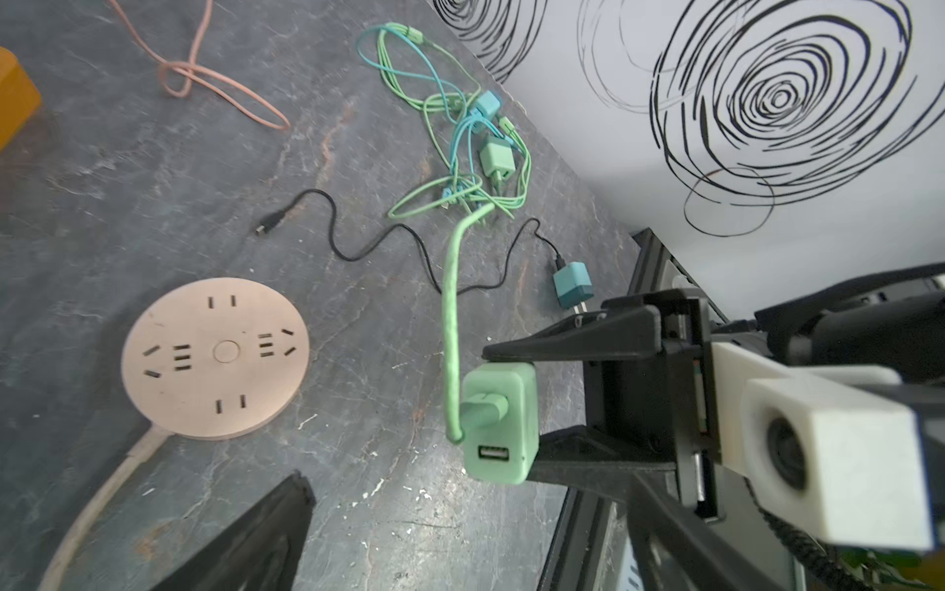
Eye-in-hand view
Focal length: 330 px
Prompt: Nudging the disc sideways with fingers on its left side in the camera's view: away from the gripper or toward the gripper?
Response: toward the gripper

Prompt: If the disc were pushed toward the left edge of the photo, would it get horizontally farther from the green plug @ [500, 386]?
Response: yes

